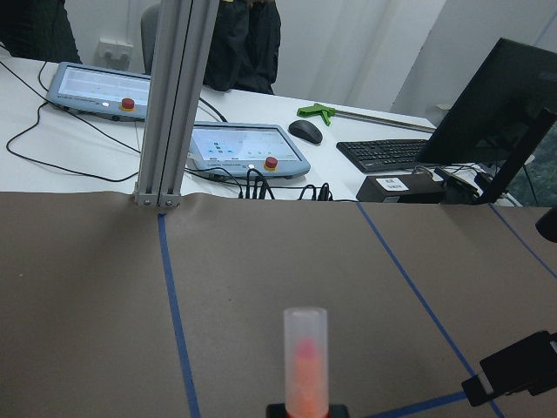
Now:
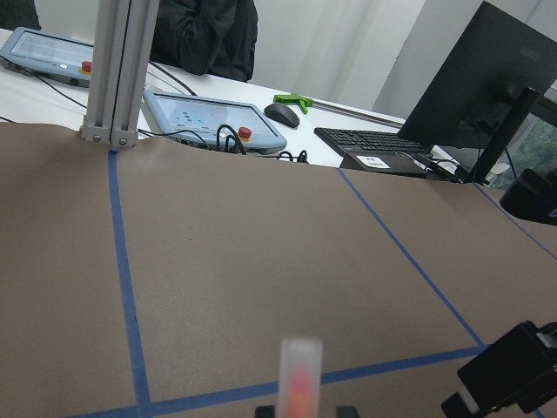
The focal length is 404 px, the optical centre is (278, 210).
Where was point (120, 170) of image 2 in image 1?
[168, 232]
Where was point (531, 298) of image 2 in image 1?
[532, 331]
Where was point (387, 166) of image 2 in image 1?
[406, 188]
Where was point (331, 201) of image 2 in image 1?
[350, 243]
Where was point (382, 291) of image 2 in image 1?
[394, 337]
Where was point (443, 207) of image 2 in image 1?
[456, 236]
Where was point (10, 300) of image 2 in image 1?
[98, 373]
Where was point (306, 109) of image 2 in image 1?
[329, 120]
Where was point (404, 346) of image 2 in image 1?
[410, 391]
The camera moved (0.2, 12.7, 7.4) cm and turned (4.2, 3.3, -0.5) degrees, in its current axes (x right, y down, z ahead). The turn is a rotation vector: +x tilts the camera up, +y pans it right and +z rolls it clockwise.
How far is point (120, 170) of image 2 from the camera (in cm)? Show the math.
In image 1: (168, 232)
Lens distortion: small
Without the rotation = (168, 232) rotated by (-4.2, -3.3, 0.5) degrees = (141, 261)
Shift in y = 261 − 170 = 91 px
Pixels from centre = 261 − 210 = 51 px
Depth = (focal length × move down − pixels from centre × move ahead) / shift = (404 × 12.7 − 51 × 7.4) / 91 = (5130.8 − 377.4) / 91 = 4753.4 / 91 = 52.2 cm
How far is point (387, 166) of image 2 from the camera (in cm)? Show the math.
In image 1: (406, 188)
Lens distortion: small
Without the rotation = (406, 188) rotated by (-4.2, -3.3, 0.5) degrees = (381, 219)
Shift in y = 219 − 166 = 53 px
Pixels from centre = 219 − 210 = 9 px
Depth = (focal length × move down − pixels from centre × move ahead) / shift = (404 × 12.7 − 9 × 7.4) / 53 = (5130.8 − 66.6) / 53 = 5064.2 / 53 = 95.6 cm
